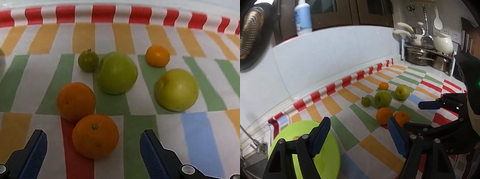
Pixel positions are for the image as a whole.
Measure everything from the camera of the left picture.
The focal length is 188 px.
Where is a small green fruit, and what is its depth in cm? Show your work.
Position in the image: (88, 61)
Opposite edges: (81, 69), (96, 54)
Size in pixels = sqrt((96 - 81)^2 + (69 - 54)^2) = 21 px
Physical size: about 2.9 cm
Depth = focal length * physical size / size in pixels = 188 * 2.9 / 21 = 26.0 cm
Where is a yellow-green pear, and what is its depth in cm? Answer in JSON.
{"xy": [176, 90], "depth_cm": 18.3}
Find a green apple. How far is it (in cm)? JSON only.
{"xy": [115, 72], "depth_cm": 20.0}
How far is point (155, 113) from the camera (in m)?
0.205
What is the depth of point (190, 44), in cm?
31.8
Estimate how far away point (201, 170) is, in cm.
15.1
